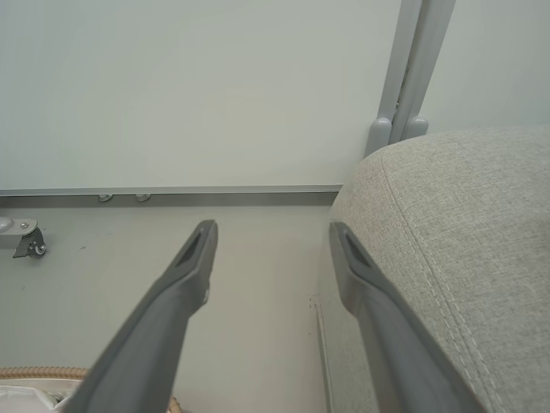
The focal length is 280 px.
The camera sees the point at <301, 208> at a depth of 74.2 centimeters.
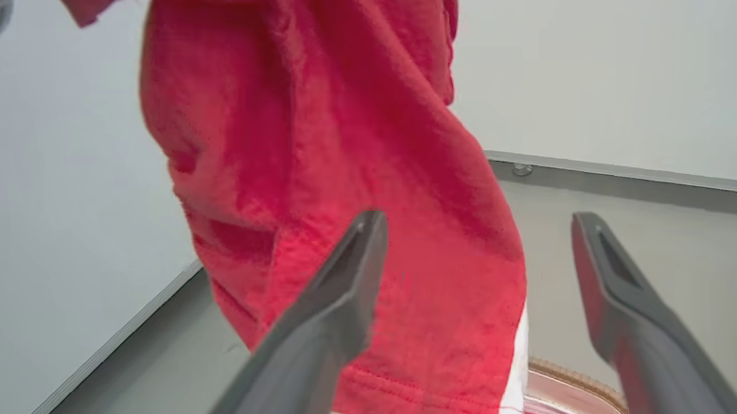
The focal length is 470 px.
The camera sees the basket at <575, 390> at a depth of 37.5 centimeters.
